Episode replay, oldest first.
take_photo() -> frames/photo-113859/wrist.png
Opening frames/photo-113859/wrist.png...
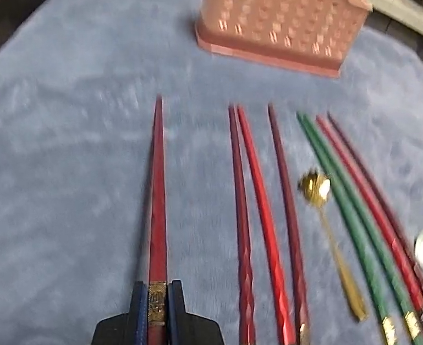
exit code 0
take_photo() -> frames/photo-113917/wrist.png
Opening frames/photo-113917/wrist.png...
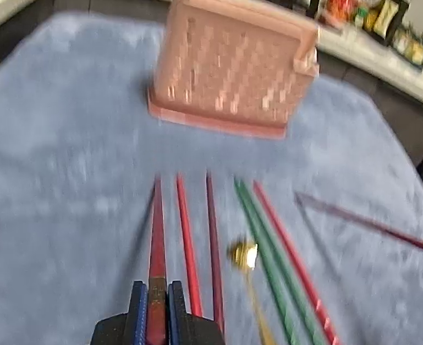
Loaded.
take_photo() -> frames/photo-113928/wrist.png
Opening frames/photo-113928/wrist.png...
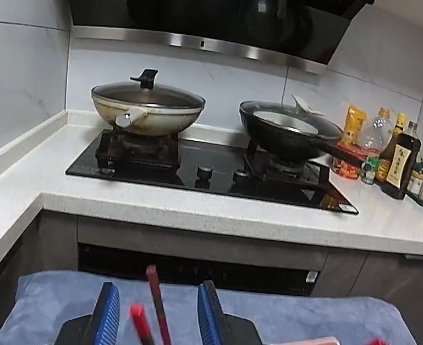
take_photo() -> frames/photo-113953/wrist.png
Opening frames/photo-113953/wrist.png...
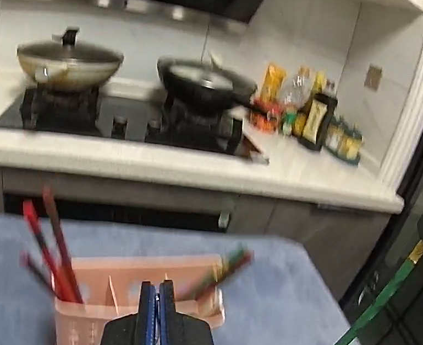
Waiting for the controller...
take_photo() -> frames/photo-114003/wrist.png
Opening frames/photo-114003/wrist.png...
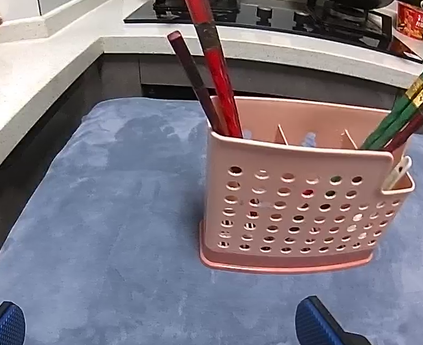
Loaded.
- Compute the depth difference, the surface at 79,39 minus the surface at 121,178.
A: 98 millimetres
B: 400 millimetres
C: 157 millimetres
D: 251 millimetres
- D: 251 millimetres
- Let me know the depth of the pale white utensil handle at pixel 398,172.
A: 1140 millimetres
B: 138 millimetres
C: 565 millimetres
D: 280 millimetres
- D: 280 millimetres
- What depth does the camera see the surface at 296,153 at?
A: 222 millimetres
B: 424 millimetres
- A: 222 millimetres
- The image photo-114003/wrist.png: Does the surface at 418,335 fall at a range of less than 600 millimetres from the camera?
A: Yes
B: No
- A: Yes
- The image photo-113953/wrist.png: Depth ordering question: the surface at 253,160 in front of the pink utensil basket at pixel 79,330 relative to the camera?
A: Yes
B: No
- B: No
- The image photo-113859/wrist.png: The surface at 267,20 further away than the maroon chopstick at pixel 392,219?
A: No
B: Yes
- B: Yes
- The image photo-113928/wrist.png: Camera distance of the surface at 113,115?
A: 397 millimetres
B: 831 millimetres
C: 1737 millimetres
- B: 831 millimetres
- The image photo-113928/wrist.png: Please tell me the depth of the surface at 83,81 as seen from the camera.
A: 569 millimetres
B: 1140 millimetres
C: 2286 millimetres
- B: 1140 millimetres
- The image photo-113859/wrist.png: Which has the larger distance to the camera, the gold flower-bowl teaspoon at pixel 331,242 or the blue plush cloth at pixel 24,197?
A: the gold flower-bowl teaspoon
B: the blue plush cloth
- A: the gold flower-bowl teaspoon
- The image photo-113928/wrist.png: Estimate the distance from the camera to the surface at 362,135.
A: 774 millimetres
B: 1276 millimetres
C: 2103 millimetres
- B: 1276 millimetres
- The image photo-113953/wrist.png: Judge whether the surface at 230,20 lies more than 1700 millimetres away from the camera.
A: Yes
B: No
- B: No
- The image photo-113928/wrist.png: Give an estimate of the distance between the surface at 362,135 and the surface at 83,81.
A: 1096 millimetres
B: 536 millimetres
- A: 1096 millimetres
